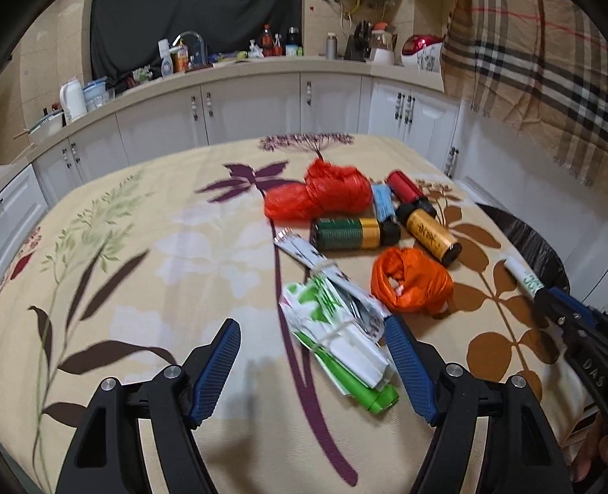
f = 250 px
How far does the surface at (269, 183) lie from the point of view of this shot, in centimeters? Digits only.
28.2
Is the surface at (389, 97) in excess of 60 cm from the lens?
yes
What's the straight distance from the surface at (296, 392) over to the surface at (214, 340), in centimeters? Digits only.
5.6
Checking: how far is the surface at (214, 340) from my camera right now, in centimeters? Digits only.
9.2
